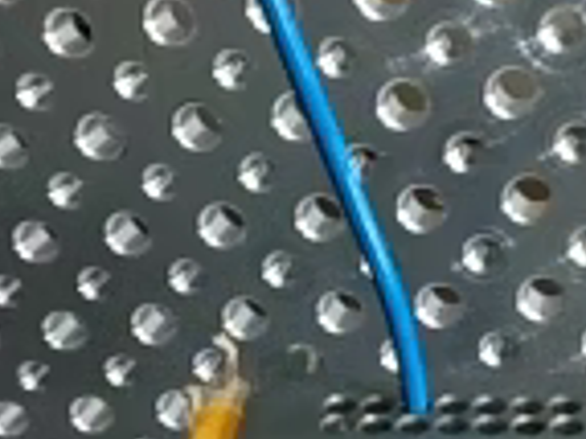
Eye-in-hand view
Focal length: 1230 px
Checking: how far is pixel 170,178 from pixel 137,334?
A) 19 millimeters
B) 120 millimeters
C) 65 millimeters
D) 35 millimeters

D) 35 millimeters

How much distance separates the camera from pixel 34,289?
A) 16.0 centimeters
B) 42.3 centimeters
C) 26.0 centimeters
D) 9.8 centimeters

C) 26.0 centimeters

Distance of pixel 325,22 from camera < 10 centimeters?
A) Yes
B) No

B) No

